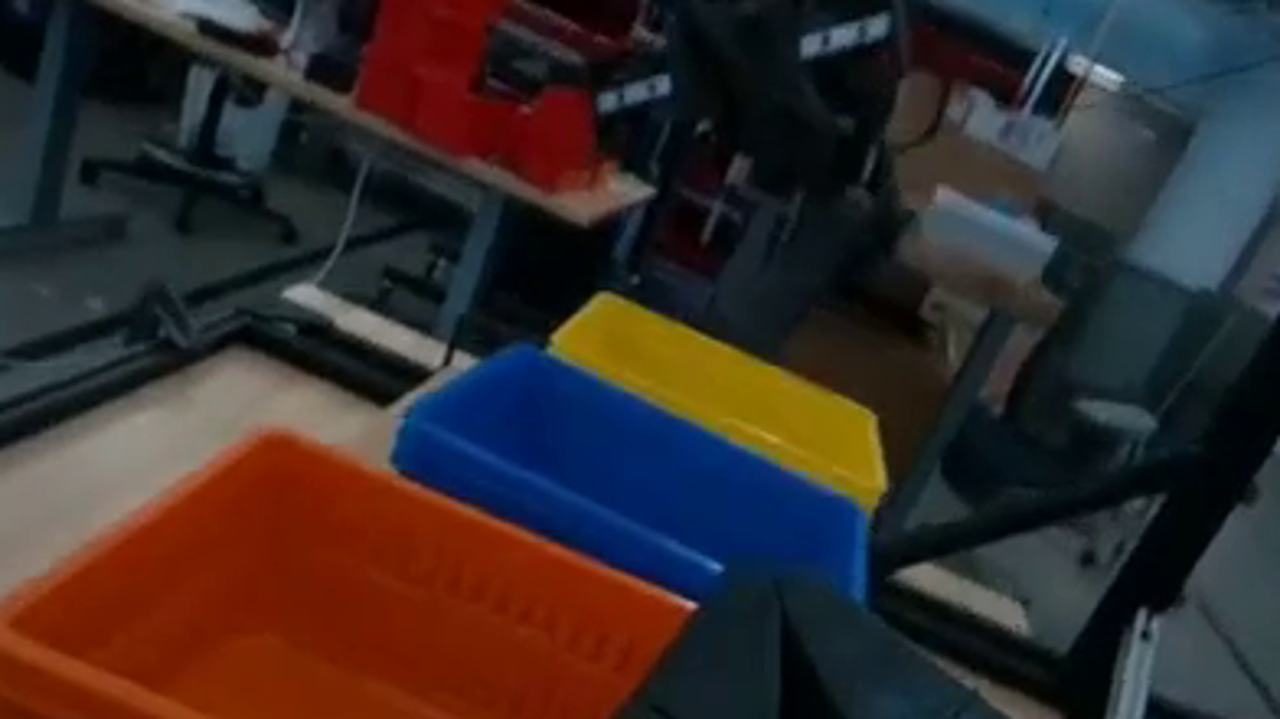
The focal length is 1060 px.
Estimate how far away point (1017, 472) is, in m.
2.96
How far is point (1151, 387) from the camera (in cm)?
314.8
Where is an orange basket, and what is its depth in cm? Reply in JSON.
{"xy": [318, 648], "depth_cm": 28.7}
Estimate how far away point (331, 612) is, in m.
0.28
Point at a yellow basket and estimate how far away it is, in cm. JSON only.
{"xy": [687, 370], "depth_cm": 53.8}
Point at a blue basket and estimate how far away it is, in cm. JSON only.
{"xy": [671, 478], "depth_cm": 41.8}
